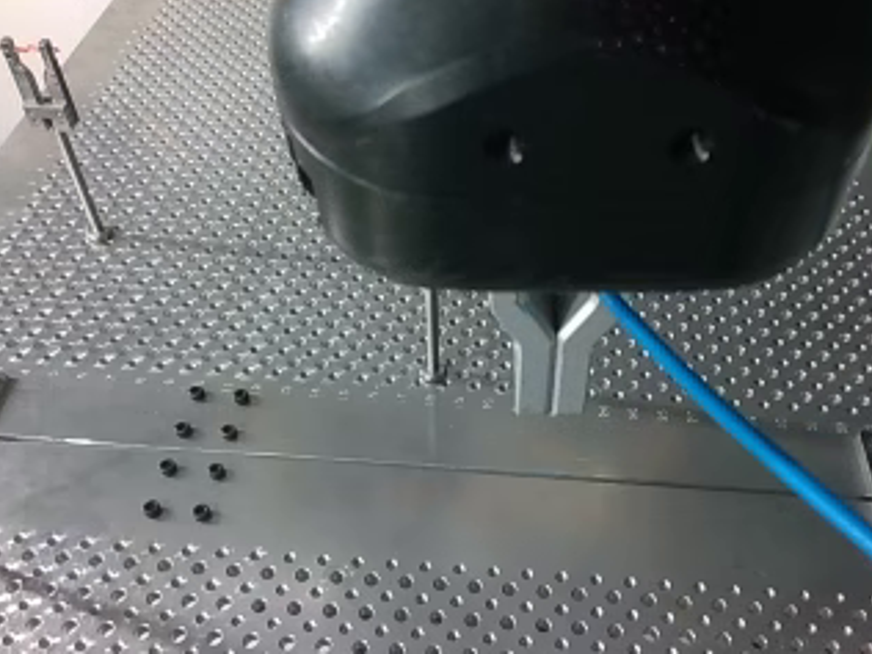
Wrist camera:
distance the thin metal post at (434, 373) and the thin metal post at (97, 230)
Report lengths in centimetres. 30.5 centimeters
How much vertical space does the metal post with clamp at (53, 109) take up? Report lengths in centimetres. 16.2 centimeters
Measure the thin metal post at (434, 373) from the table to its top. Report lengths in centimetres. 6.8 centimeters
